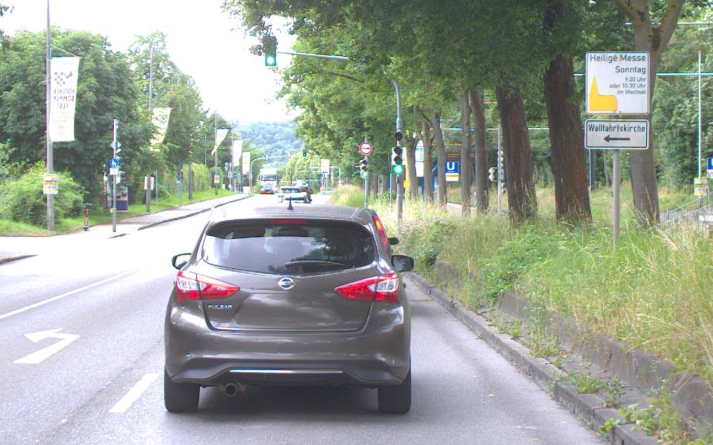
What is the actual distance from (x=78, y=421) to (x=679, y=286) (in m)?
4.42

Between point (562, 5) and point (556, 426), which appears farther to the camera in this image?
point (562, 5)

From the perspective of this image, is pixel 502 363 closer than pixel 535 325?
Yes

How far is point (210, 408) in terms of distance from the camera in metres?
13.3

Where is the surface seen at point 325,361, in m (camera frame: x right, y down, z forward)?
(-0.21, 0.92, 12.54)

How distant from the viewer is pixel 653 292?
14560 millimetres

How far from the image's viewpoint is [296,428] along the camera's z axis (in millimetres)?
12830

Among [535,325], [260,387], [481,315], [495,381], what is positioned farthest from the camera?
[481,315]

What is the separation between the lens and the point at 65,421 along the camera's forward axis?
514 inches

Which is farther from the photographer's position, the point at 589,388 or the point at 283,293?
the point at 589,388

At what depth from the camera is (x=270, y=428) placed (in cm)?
1266

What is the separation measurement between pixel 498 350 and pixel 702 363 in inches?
293

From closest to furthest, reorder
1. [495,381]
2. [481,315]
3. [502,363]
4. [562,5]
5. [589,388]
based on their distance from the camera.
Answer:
[589,388] → [495,381] → [502,363] → [481,315] → [562,5]

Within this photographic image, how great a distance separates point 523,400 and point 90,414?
3503 mm

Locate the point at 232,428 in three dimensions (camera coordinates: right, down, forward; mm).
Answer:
(-843, 1397, 12895)

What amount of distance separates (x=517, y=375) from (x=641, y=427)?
206 inches

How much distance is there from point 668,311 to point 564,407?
1.13m

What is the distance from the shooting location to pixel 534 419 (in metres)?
13.5

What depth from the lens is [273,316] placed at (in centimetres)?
1258

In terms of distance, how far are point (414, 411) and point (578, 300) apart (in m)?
5.71

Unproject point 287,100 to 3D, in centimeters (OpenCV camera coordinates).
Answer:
(-245, -431, 6713)

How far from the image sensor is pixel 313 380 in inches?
492

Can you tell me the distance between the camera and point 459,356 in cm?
1906
